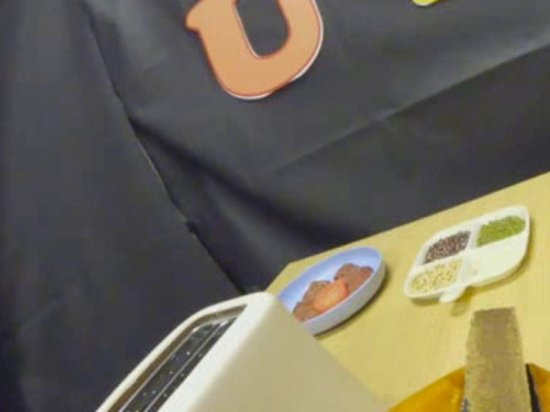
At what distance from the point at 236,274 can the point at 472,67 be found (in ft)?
2.536

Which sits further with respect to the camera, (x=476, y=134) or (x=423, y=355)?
(x=476, y=134)

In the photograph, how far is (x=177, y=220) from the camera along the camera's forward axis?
1.099m

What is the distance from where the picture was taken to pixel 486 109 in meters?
0.705

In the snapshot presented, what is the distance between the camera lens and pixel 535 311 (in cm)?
34.2

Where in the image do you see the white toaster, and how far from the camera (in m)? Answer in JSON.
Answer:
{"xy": [213, 411], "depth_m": 0.210}

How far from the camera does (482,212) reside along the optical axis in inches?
24.66

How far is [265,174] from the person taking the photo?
0.993 metres

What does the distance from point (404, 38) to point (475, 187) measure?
1.142 ft

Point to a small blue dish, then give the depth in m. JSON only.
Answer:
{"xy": [332, 286], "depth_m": 0.622}

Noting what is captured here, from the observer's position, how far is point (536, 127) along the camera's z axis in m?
0.670

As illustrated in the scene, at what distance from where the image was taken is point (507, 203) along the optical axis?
23.49 inches

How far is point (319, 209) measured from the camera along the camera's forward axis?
0.960m

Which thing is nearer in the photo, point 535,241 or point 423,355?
point 423,355

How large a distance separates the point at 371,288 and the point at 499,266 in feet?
0.605

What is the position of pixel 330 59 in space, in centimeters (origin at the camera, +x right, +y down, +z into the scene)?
(9.2, -32.0, 83.0)

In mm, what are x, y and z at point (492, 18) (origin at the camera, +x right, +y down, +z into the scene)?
(345, -375, 642)

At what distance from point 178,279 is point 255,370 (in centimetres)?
84.4

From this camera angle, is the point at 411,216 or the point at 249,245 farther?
the point at 249,245
